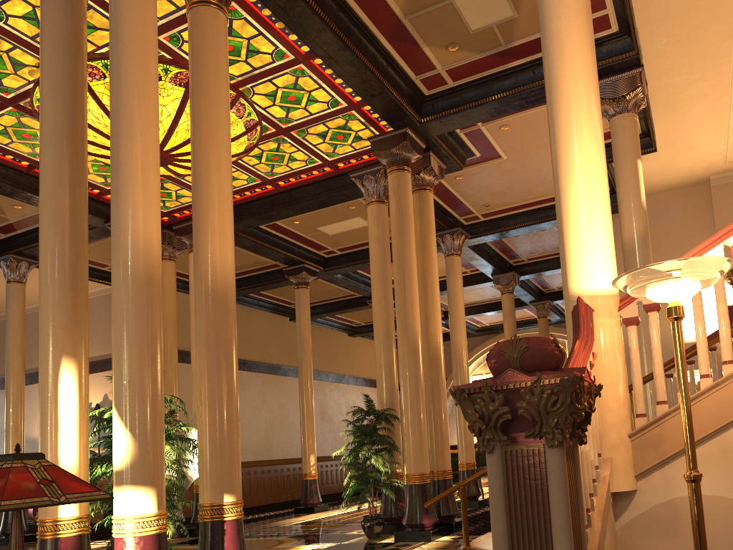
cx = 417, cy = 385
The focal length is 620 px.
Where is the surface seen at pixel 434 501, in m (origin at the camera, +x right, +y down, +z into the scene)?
(0.22, 1.22, 6.58)

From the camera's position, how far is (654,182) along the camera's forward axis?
12.7m

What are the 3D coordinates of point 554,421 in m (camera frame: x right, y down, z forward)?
(0.48, 0.12, 2.14)

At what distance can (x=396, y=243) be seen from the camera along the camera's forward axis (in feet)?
29.7

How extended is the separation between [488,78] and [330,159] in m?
3.14

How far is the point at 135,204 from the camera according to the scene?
4.61 meters

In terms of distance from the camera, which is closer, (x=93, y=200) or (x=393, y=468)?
(x=393, y=468)

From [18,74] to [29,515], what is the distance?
36.3 ft

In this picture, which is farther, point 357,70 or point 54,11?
point 357,70

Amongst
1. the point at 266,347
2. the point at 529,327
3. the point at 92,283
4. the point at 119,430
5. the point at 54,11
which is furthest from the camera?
the point at 529,327

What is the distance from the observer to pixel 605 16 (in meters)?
7.43

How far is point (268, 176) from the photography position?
1086 cm

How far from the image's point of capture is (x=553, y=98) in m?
4.14

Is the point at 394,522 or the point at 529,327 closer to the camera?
the point at 394,522

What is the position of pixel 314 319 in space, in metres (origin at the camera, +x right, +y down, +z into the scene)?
(-3.40, -2.23, 20.79)

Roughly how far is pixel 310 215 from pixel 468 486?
6.48 m

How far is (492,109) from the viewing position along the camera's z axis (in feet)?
28.6

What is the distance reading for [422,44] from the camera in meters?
7.65

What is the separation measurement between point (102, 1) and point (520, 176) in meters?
7.36

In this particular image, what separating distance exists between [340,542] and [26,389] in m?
13.8

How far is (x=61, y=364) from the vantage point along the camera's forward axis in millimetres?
4844

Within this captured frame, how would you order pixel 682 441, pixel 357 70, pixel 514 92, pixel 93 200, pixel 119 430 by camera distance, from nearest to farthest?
pixel 682 441, pixel 119 430, pixel 357 70, pixel 514 92, pixel 93 200

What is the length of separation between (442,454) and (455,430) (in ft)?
56.9
